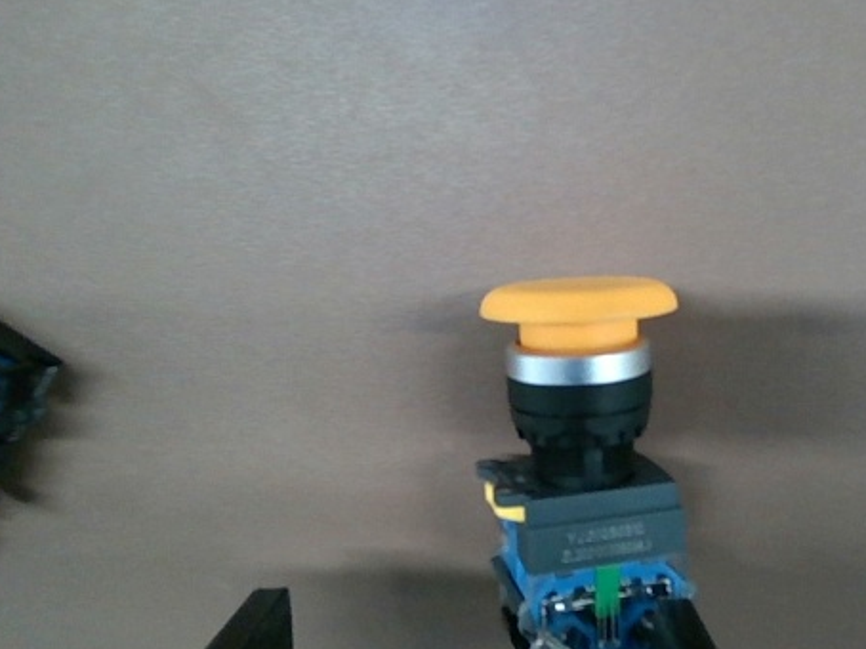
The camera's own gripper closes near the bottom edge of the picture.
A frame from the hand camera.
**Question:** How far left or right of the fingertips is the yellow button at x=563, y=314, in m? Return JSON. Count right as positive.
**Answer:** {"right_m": 0.02}

